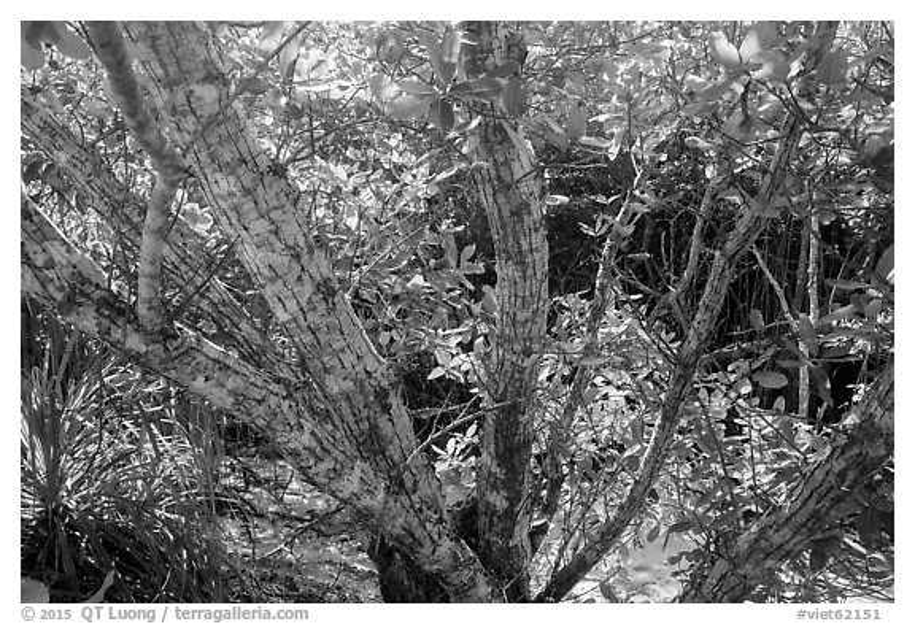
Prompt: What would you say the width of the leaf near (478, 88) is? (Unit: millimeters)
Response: 43mm or so.

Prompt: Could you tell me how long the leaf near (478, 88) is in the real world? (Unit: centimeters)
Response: I'd guess 11.3cm.

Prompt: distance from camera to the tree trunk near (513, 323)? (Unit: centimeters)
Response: Roughly 344.4cm from the viewpoint.

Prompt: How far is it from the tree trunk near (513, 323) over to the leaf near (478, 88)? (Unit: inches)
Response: Somewhere around 34.5in.

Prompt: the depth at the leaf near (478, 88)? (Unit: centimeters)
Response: 272.8cm, roughly.

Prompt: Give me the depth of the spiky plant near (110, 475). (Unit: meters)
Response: It's 3.906m away.

